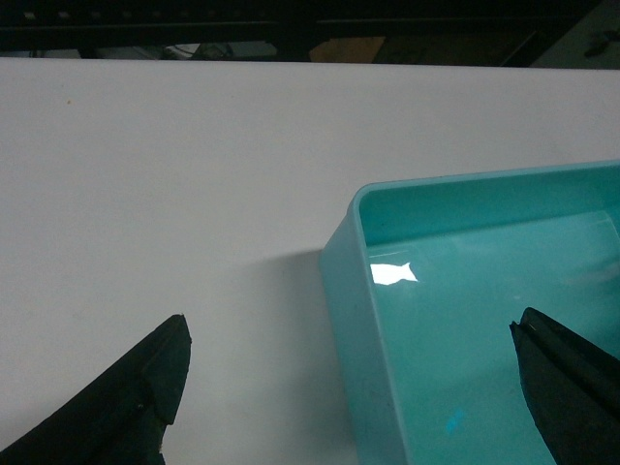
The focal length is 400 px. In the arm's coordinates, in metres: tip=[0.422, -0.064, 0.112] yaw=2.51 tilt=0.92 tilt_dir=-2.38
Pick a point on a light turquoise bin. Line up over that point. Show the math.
Light turquoise bin: pixel (433, 262)
Spot straight below the gripper: (274, 373)
Gap right in the image: about 0.124 m
Gap up in the image: about 0.082 m
Image right, in the arm's axes = (cos(yaw), sin(yaw)) = (cos(2.51), sin(2.51)) = (-0.807, 0.590)
Image up, in the arm's axes = (-sin(yaw), cos(yaw)) = (-0.590, -0.807)
Move = gap right * image right + gap up * image up = 0.124 * (-0.807, 0.590) + 0.082 * (-0.590, -0.807) = (-0.148, 0.007) m
Target = tip + move = (0.422, -0.064) + (-0.148, 0.007) = (0.274, -0.057) m
Distance to move = sqrt((-0.148)^2 + 0.007^2) = 0.148 m
Lined up before moving (within 0.02 m)? 0.148 >= 0.02, so no
